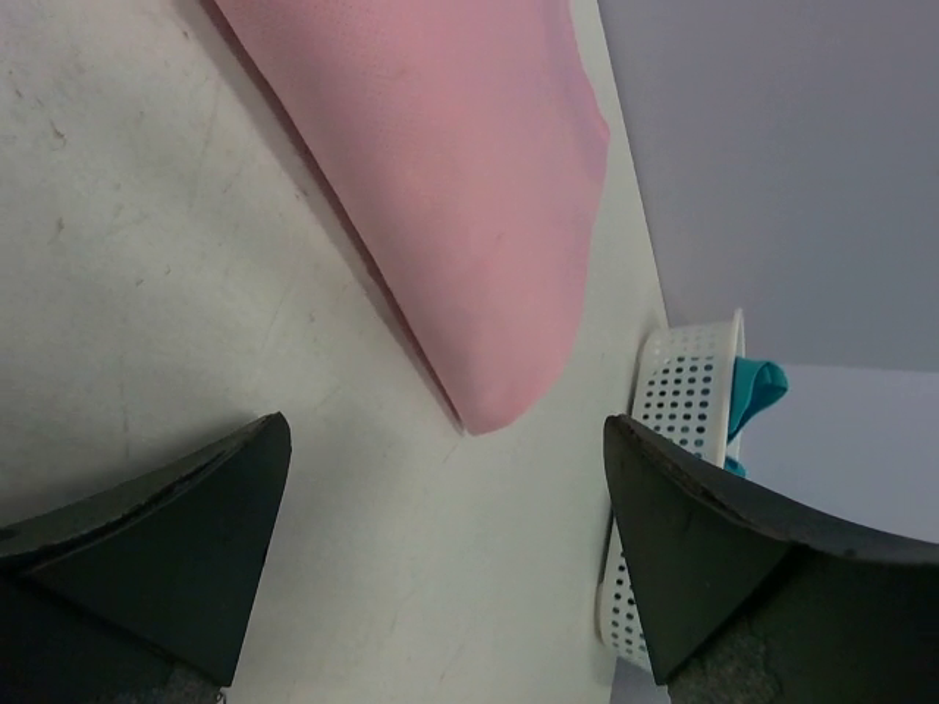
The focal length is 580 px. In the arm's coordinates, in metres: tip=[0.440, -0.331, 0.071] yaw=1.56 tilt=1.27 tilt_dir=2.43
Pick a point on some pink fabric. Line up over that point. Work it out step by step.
Pink fabric: pixel (448, 118)
Where the gripper would land: (306, 410)
Error right in the image ≈ 0.012 m
Error up in the image ≈ 0.083 m
Image right, in the arm's axes = (cos(yaw), sin(yaw)) = (cos(1.56), sin(1.56)) = (0.011, 1.000)
Image up, in the arm's axes = (-sin(yaw), cos(yaw)) = (-1.000, 0.011)
Move = error right · image right + error up · image up = 0.012 · (0.011, 1.000) + 0.083 · (-1.000, 0.011) = (-0.083, 0.013) m
Target = tip + move = (0.440, -0.331) + (-0.083, 0.013) = (0.357, -0.318) m
Distance to move = √((-0.083)² + 0.013²) = 0.084 m
Lined up before moving (within 0.02 m)? 0.084 ≥ 0.02, so no
